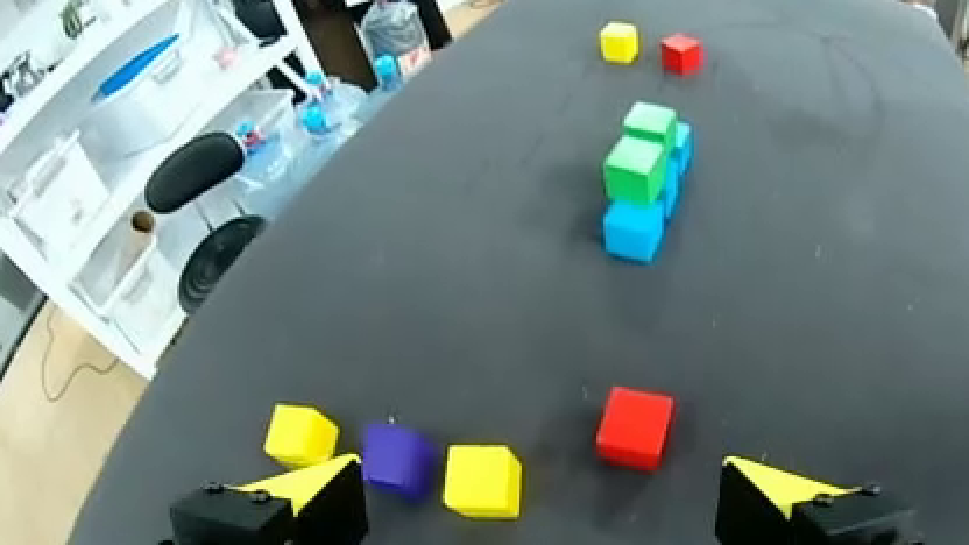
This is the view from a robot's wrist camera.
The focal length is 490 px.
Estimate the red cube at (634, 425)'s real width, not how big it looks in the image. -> About 0.030 m
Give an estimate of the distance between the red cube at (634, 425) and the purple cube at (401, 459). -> About 0.117 m
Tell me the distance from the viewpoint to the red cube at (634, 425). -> About 0.223 m
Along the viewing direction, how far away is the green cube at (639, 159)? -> About 0.292 m
